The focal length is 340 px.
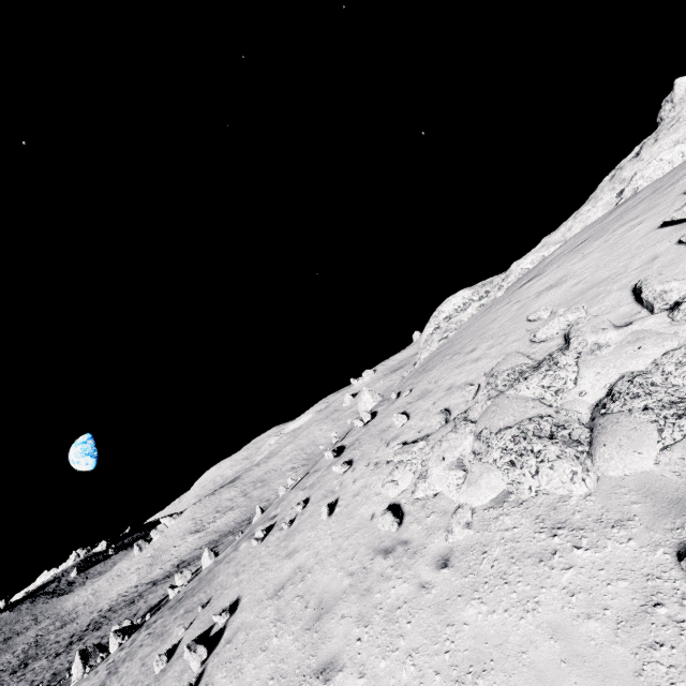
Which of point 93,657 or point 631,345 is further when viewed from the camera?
point 93,657

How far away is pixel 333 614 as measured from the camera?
6016mm

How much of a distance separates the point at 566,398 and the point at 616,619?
3.53 meters

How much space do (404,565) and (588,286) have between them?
28.3ft

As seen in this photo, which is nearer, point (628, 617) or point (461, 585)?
point (628, 617)

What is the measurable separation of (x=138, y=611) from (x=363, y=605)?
43.7 meters

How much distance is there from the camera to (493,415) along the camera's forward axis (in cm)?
684

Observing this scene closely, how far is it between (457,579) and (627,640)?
6.75ft

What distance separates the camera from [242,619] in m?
8.11

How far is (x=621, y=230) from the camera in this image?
1114cm

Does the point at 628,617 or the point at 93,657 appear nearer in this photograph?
the point at 628,617

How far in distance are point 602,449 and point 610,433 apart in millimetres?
288

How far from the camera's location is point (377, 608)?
5426 mm

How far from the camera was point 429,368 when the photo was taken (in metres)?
14.2

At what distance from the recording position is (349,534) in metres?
7.81

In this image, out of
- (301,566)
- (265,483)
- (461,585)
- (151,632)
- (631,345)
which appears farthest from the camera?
(265,483)

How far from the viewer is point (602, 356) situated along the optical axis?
606cm

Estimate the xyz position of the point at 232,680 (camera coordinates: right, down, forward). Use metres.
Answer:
(-2.10, 6.39, 6.50)

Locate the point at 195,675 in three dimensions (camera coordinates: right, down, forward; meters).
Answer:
(-3.22, 7.28, 7.50)

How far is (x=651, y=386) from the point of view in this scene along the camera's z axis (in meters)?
5.03

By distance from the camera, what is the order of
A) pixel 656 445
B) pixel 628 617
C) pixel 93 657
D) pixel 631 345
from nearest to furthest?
1. pixel 628 617
2. pixel 656 445
3. pixel 631 345
4. pixel 93 657

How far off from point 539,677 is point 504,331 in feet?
30.5

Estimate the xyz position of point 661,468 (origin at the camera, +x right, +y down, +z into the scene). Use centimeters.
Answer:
(386, 152, 415)
